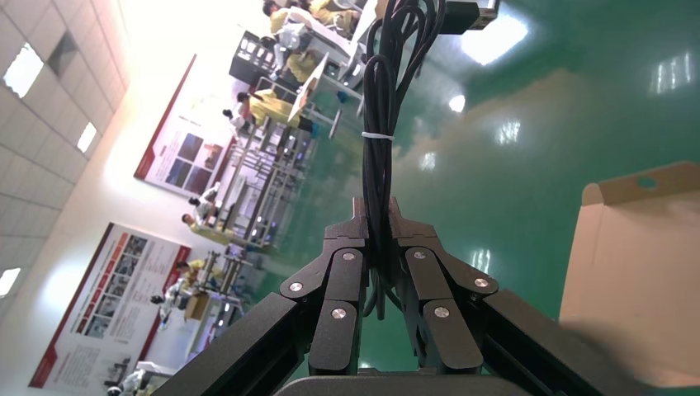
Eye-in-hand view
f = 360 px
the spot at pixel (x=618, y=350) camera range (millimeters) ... 465
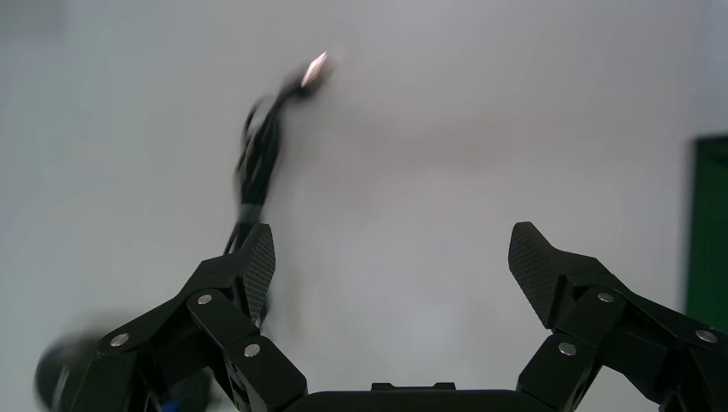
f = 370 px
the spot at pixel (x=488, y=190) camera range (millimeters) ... 216
